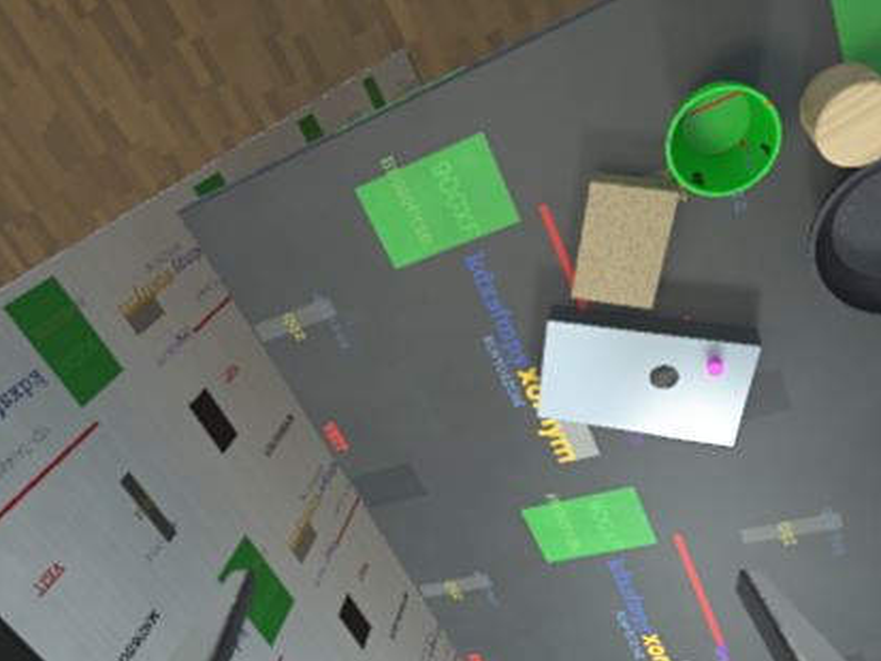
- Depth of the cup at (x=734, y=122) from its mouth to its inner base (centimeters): 4.6 cm
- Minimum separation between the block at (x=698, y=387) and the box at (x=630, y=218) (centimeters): 1.4 cm
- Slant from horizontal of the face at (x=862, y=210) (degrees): 0 degrees
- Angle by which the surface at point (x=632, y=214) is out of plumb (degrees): 90 degrees
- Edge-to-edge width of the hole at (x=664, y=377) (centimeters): 1.8 cm
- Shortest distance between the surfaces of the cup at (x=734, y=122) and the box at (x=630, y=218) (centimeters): 1.5 cm
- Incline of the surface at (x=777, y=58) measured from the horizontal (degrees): 0 degrees
